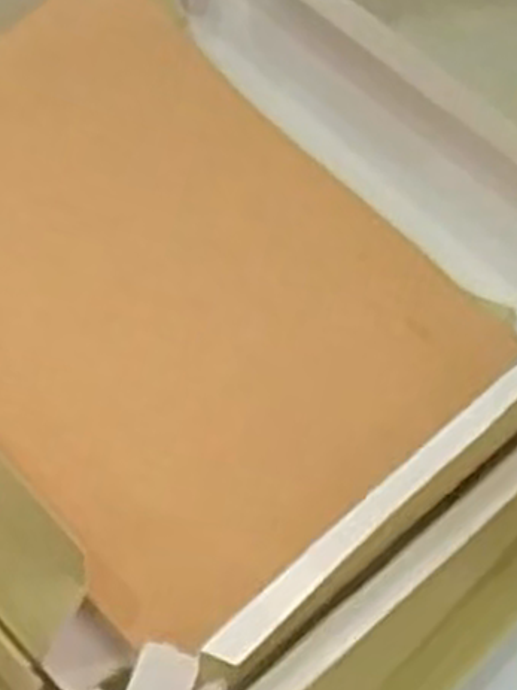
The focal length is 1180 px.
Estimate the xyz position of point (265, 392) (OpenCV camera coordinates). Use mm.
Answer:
(3, 19, 482)

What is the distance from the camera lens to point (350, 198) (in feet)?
1.728

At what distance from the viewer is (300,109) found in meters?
0.569

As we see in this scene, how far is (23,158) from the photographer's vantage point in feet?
1.757

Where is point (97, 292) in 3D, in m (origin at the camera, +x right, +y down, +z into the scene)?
(-0.069, -0.023, 0.509)

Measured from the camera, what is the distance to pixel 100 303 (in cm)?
50.6

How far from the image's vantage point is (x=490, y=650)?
1.465ft

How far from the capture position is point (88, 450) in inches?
18.47

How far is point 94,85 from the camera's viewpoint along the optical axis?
0.560 m

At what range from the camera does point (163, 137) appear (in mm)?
542

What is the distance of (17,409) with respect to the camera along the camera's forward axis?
1.564ft

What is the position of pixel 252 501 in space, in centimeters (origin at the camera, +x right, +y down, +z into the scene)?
(-0.2, 6.0, 45.7)

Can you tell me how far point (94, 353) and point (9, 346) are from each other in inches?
1.36
